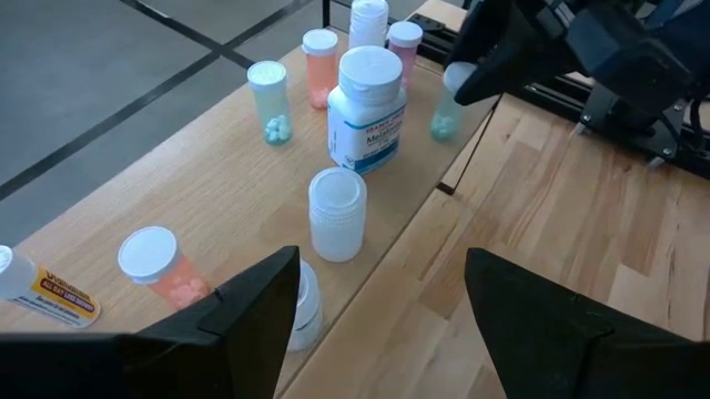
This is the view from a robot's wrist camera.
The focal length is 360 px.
Input: If an outpainting tool extended the scene outward past the pink vial seen at (161, 266), away from the blue label seen at (381, 141), which border would grow, left or right?
Output: Left.
Input: A tool is carried from the blue label seen at (381, 141) straight over to the pink vial seen at (161, 266). Does it head right or left in the picture?
Output: Left.
Input: If this were one lens of a stereo pair, which would show the larger disparity between left and right images: the pink vial seen at (161, 266) or the blue label seen at (381, 141)?
Output: The pink vial.
Input: Pulled directly away from the camera, would the pink vial seen at (161, 266) lead the way ahead of the blue label seen at (381, 141)?
Output: No.
